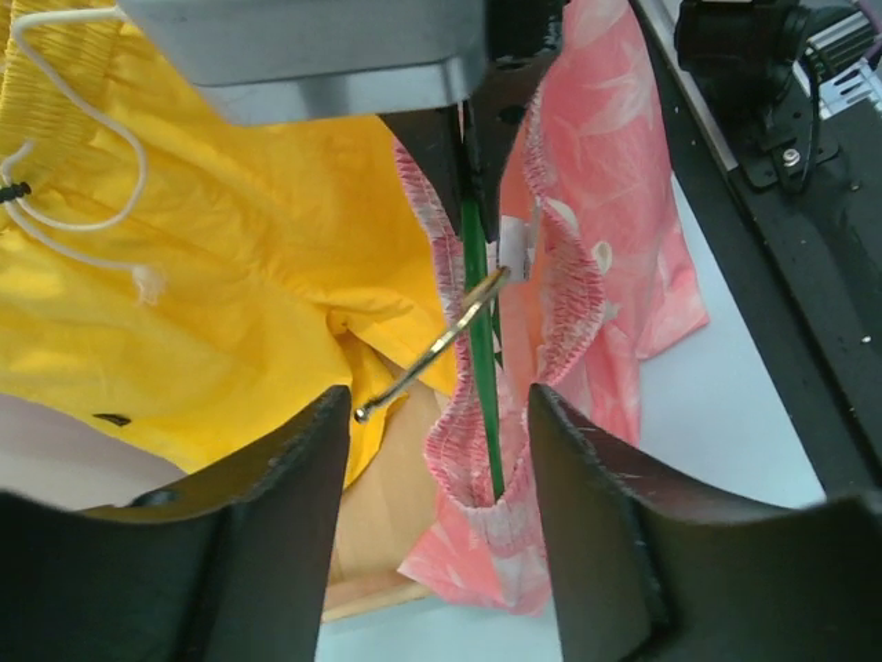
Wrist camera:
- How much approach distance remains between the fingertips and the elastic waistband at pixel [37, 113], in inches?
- 8.8 inches
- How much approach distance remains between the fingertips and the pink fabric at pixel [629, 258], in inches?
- 8.9 inches
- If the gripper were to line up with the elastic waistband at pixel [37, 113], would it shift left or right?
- left
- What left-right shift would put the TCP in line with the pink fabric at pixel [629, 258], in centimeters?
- 14.4 centimeters to the right
